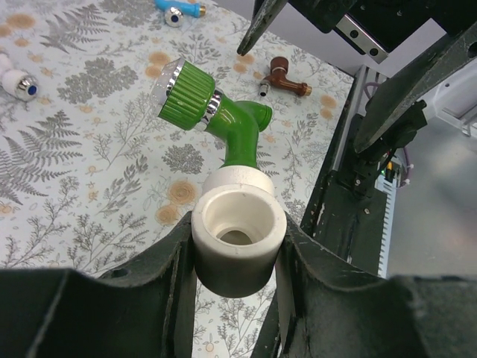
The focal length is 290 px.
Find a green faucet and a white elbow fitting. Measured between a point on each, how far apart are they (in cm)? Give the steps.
Green faucet: at (186, 98), depth ≈ 16.5 cm
White elbow fitting: at (19, 83), depth ≈ 40.1 cm
Difference across the image ≈ 29.2 cm
Depth difference = 40.1 - 16.5 = 23.6 cm
Distance = √(difference across the image² + depth difference²) = √(29.2² + 23.6²) = 37.5 cm
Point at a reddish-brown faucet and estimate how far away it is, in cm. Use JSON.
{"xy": [277, 80], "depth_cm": 58.3}
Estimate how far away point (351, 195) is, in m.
0.505
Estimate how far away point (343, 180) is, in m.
0.511
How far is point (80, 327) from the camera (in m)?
0.039
